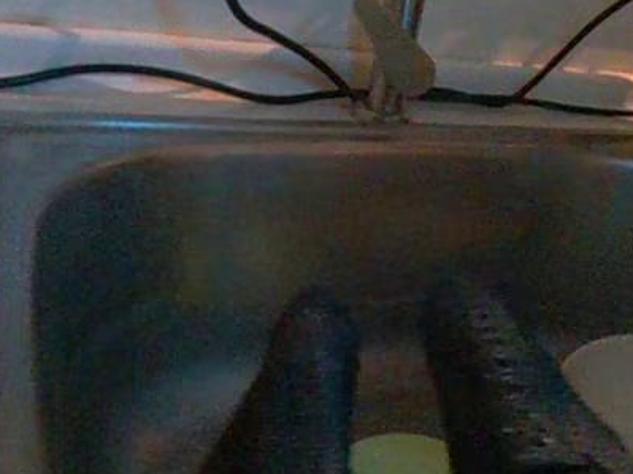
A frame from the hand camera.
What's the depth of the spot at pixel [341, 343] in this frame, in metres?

0.084 m.

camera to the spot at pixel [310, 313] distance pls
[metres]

0.092 m.

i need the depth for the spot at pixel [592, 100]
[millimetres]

580 mm.

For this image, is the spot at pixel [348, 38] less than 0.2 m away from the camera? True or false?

False.

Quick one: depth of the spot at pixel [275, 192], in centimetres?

38.4 cm.

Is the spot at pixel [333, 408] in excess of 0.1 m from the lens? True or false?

False.

